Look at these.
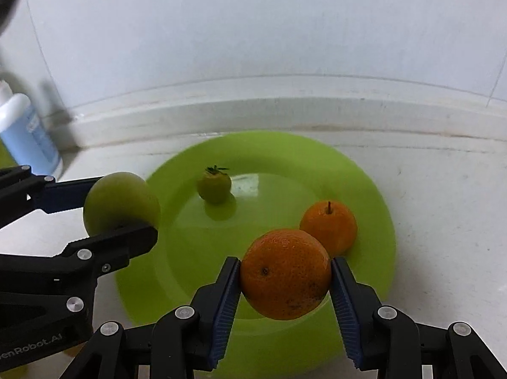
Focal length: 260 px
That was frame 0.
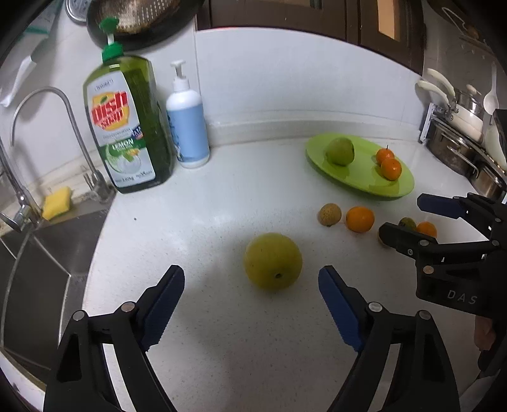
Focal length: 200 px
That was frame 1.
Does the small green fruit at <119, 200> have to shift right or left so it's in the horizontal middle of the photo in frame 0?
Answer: right
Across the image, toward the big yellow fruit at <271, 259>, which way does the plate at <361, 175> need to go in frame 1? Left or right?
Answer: left
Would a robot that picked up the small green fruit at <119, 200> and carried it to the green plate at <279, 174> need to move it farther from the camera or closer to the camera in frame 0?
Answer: farther
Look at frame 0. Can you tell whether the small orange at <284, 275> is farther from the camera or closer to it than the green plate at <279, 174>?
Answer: closer
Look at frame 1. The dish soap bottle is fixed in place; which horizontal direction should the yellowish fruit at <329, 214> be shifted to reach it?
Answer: left
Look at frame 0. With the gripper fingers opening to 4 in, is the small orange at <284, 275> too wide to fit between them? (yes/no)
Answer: no
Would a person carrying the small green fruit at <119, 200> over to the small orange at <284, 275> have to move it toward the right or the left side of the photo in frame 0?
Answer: right
